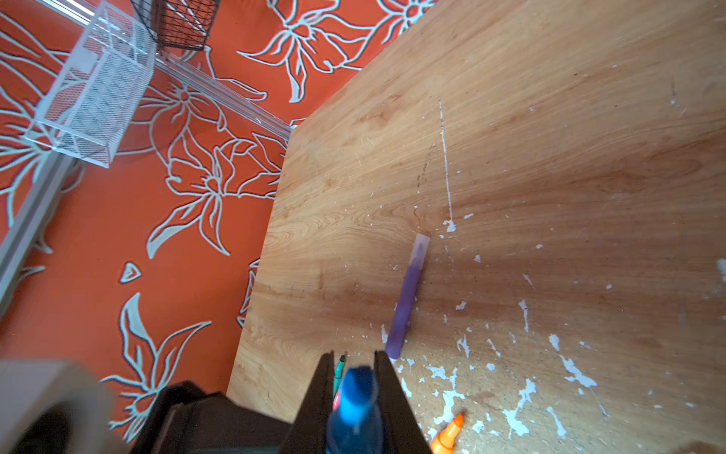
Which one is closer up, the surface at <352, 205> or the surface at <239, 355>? surface at <352, 205>
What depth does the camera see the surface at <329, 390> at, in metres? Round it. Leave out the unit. 0.07
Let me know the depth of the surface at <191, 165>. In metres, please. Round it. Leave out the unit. 0.66
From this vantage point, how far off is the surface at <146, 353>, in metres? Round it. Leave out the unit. 0.56
